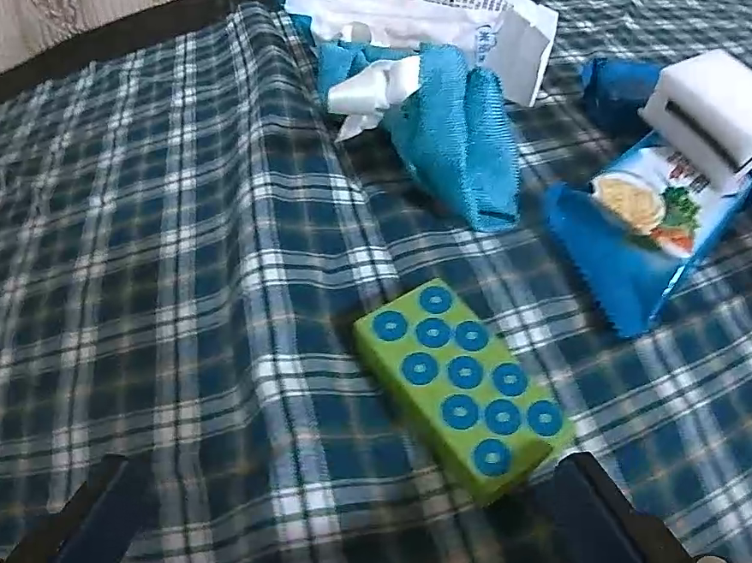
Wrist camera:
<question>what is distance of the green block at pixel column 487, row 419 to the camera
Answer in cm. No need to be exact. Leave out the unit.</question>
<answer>12</answer>
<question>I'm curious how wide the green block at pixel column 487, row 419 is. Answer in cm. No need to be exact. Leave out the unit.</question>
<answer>3</answer>
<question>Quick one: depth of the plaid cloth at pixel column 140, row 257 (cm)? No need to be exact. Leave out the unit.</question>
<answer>19</answer>
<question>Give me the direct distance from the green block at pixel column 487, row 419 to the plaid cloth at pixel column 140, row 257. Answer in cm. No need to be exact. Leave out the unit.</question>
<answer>14</answer>
